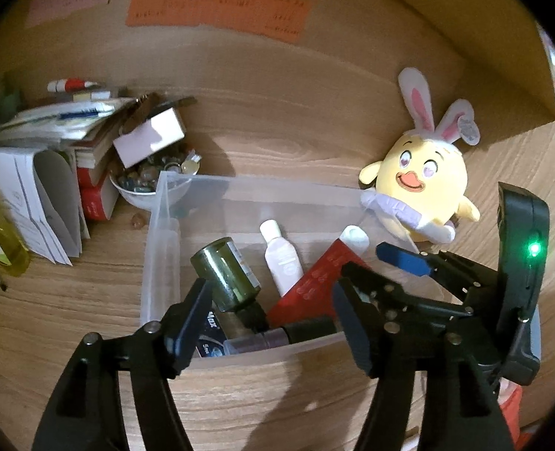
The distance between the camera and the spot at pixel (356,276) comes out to 16.9cm.
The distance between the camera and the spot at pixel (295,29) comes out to 19.8cm.
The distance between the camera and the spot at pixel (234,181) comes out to 20.8cm.
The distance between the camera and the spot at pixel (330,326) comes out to 17.0cm.
